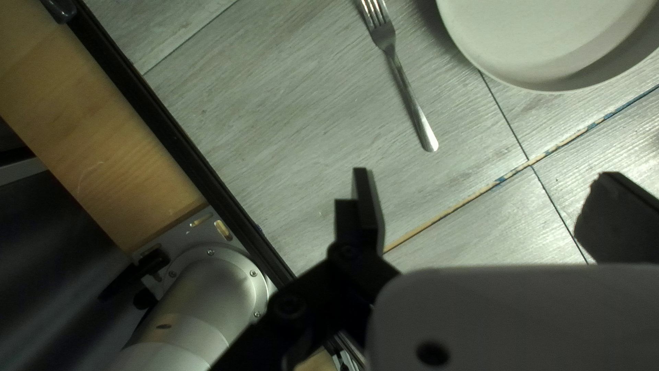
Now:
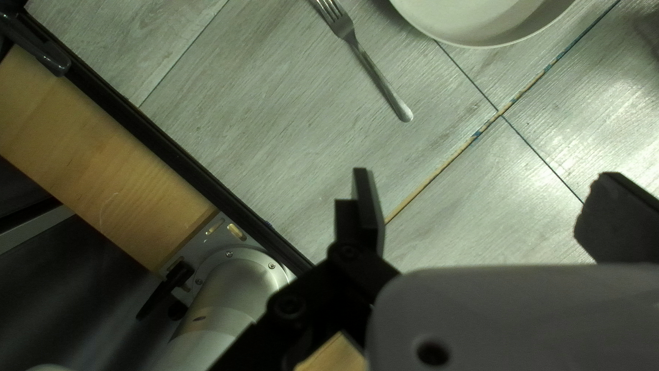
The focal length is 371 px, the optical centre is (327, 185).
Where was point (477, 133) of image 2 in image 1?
[500, 179]
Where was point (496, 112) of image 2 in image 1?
[526, 161]
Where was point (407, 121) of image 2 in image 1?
[430, 150]
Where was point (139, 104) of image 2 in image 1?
[144, 72]
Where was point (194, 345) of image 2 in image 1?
[150, 360]
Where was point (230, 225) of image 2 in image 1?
[217, 221]
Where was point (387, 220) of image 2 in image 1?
[386, 249]
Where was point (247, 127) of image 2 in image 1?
[257, 121]
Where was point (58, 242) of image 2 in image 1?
[32, 193]
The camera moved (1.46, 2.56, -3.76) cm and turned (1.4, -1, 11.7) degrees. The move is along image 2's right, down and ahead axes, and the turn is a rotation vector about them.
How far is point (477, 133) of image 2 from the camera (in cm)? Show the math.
Match in image 1: (500, 179)
Lens distortion: small
Corrected for the turn = (500, 179) rotated by (-1.4, 1, -11.7) degrees = (504, 152)
Shift in x = 504 - 477 = 27 px
Pixels from centre = 504 - 327 = 177 px
Depth = (focal length * move right - pixels from centre * move ahead) / shift = (371 * 1.46 - 177 * (-3.76)) / 27 = (541.66 - (-665.52)) / 27 = 1207.18 / 27 = 44.7 cm
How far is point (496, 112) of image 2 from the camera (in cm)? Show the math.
Match in image 1: (526, 161)
Lens distortion: small
Corrected for the turn = (526, 161) rotated by (-1.4, 1, -11.7) degrees = (526, 129)
Shift in x = 526 - 496 = 30 px
Pixels from centre = 526 - 327 = 199 px
Depth = (focal length * move right - pixels from centre * move ahead) / shift = (371 * 1.46 - 199 * (-3.76)) / 30 = (541.66 - (-748.24)) / 30 = 1289.9 / 30 = 43.0 cm
